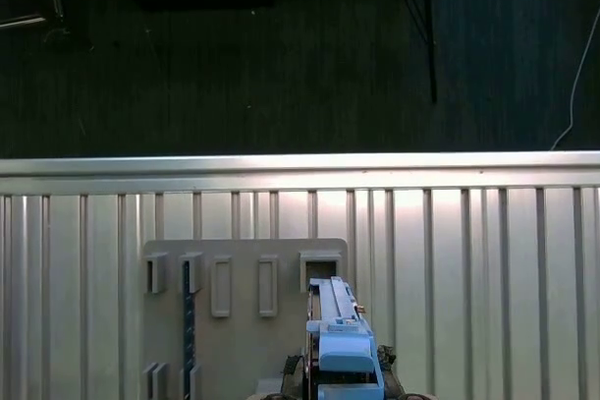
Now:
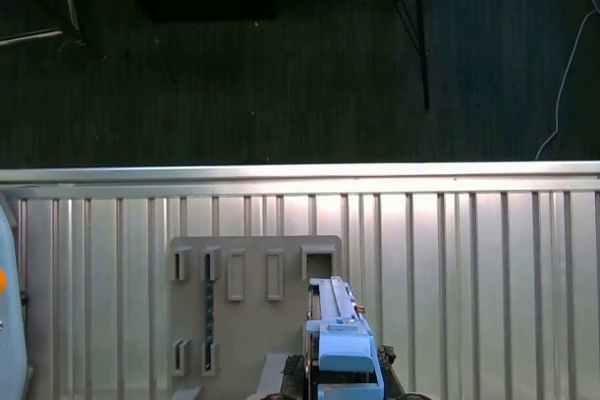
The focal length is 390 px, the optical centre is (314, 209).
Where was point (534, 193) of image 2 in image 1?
[576, 188]
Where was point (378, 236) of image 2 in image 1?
[391, 240]
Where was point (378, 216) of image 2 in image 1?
[391, 216]
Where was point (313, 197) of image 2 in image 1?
[314, 193]
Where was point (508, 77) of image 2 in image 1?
[519, 68]
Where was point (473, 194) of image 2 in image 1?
[503, 189]
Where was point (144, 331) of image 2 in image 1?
[113, 353]
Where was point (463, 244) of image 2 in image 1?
[492, 248]
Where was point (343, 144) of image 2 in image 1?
[345, 140]
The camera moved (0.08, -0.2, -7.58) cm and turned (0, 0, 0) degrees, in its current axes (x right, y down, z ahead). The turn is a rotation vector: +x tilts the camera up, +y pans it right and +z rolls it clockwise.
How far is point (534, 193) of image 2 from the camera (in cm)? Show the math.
In image 1: (576, 188)
Lens distortion: small
Without the rotation = (576, 188) rotated by (0, 0, 0) degrees = (576, 188)
Disparity in x = 576 - 534 = 42 px
Pixels from centre = 576 - 314 = 262 px
Depth = (focal length * move right - pixels from centre * move ahead) / disparity = (390 * 0.08 - 262 * (-7.58)) / 42 = (31.2 - (-1985.96)) / 42 = 2017.16 / 42 = 48.0 cm
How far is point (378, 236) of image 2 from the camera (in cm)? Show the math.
In image 1: (391, 240)
Lens distortion: small
Without the rotation = (391, 240) rotated by (0, 0, 0) degrees = (391, 240)
Disparity in x = 391 - 378 = 13 px
Pixels from centre = 391 - 314 = 77 px
Depth = (focal length * move right - pixels from centre * move ahead) / disparity = (390 * 0.08 - 77 * (-7.58)) / 13 = (31.2 - (-583.66)) / 13 = 614.86 / 13 = 47.3 cm
